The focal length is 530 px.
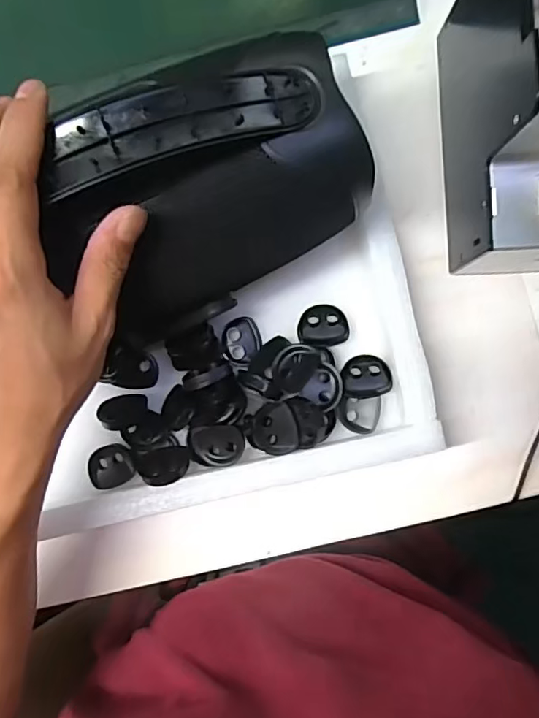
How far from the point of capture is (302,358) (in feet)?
1.22

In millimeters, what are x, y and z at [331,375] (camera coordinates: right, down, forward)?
(43, 11, 373)

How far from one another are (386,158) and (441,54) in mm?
83

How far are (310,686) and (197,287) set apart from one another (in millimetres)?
227

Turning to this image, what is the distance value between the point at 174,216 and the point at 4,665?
10.58 inches

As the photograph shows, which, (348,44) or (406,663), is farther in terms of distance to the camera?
(348,44)

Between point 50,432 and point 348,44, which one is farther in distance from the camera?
point 348,44

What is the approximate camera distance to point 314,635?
0.30 metres

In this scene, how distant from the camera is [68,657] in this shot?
558mm

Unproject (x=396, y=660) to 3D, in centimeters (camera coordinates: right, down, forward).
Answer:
(6.4, 15.2, 27.0)

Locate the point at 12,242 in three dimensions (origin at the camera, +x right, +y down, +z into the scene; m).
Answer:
(-0.111, -0.050, 0.227)

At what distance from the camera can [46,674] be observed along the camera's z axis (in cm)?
53.8

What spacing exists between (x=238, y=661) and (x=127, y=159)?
10.54 inches

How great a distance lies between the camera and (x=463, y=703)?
0.23 metres

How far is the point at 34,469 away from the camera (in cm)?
26.3

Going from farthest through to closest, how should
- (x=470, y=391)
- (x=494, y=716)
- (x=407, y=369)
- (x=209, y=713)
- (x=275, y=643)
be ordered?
(x=470, y=391)
(x=407, y=369)
(x=275, y=643)
(x=209, y=713)
(x=494, y=716)

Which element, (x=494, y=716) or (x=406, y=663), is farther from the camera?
(x=406, y=663)

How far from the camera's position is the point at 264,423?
1.180 ft

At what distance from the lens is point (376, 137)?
0.41 m

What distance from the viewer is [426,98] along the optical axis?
412mm

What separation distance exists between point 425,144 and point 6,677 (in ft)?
1.48

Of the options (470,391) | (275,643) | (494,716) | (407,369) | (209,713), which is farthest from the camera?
(470,391)

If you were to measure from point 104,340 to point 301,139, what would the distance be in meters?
0.14
